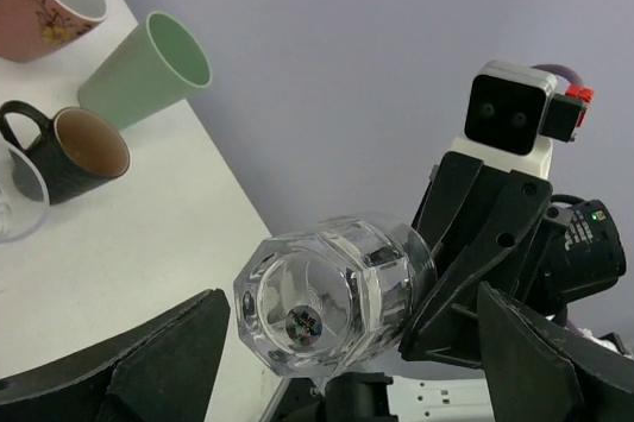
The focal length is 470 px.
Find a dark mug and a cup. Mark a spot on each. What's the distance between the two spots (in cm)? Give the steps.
Dark mug: pixel (86, 147), depth ≈ 41.9 cm
Cup: pixel (157, 67), depth ≈ 46.1 cm
Offset in the image plane ≈ 10.1 cm
Depth offset = 46.1 - 41.9 = 4.2 cm
Straight-line distance = √(offset in the image plane² + depth offset²) = √(10.1² + 4.2²) = 10.9 cm
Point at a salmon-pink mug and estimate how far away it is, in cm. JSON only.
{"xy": [44, 1], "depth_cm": 39.5}
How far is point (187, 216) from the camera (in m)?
0.584
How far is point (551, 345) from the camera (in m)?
0.093
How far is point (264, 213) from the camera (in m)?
0.795
